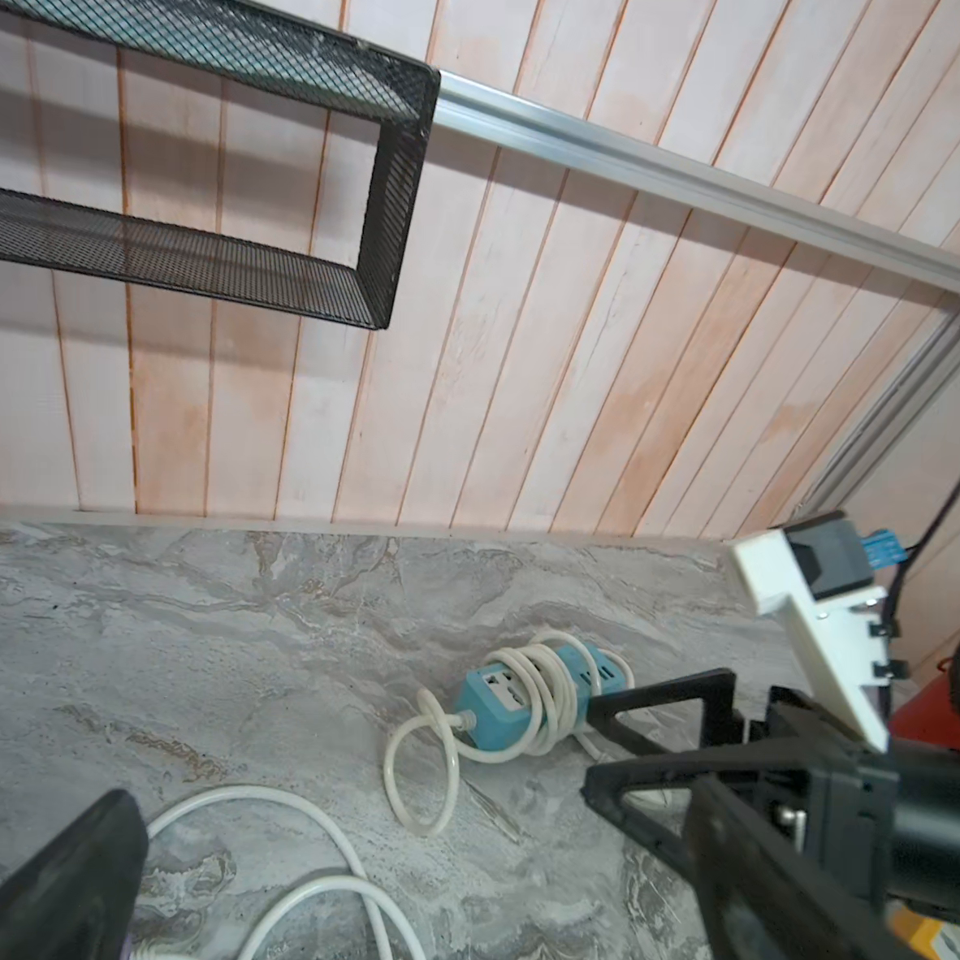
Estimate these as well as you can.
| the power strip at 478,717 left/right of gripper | right |
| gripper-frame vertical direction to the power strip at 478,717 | down |
